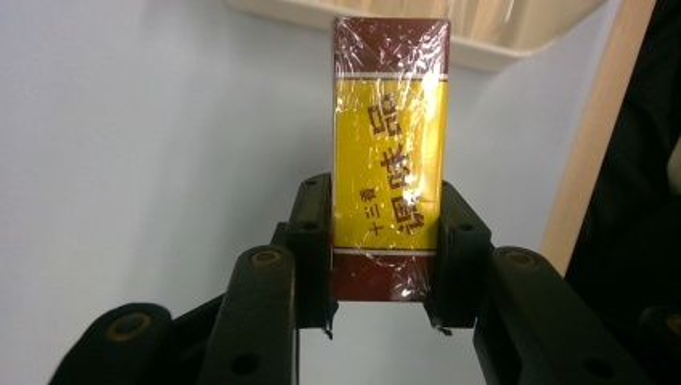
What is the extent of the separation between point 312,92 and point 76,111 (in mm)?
177

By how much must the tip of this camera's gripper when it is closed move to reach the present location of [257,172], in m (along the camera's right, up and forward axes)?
(-0.070, 0.022, 0.142)

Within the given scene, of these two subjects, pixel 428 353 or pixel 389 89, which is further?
pixel 428 353

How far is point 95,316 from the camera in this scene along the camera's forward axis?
263 mm

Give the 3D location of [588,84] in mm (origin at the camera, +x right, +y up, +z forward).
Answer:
(176, 77, 245)

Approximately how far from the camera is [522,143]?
9.77 inches

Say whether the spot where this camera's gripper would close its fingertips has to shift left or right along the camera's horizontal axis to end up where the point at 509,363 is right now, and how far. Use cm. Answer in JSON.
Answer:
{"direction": "right", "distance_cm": 2.2}

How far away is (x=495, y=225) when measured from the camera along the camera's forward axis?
9.87 inches

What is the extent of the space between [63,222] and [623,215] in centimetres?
43.0

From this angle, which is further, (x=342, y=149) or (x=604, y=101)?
(x=604, y=101)

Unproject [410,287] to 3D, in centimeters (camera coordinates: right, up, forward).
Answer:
(1.7, -2.4, 8.8)

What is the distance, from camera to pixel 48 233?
10.31 inches

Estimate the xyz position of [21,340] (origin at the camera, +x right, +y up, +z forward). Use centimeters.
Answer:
(-24.4, -11.3, 26.5)

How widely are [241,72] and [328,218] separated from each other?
20.2 centimetres

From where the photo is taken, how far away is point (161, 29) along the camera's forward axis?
25.4 centimetres

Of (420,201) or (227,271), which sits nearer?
(420,201)

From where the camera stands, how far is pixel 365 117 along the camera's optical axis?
8.5cm

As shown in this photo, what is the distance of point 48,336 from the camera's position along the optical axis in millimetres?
264

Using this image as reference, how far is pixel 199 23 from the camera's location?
0.25 m

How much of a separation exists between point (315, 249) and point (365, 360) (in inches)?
8.35

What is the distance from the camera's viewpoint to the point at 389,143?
8.6cm

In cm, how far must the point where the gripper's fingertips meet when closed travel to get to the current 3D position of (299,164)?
14.8

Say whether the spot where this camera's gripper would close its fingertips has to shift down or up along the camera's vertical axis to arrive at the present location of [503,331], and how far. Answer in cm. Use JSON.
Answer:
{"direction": "down", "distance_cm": 2.0}

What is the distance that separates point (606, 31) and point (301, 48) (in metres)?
0.22

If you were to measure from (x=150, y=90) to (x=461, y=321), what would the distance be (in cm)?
26.5
